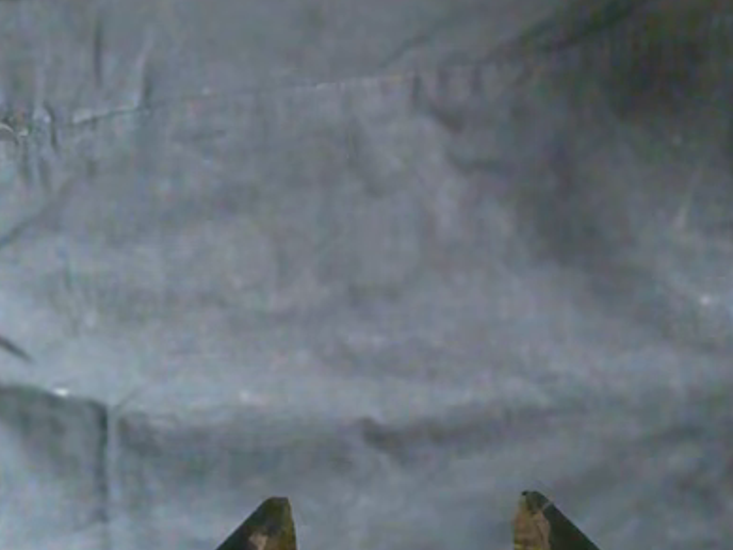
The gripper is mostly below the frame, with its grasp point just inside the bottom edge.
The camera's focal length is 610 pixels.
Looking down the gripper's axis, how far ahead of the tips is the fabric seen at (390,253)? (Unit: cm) 14.1 cm
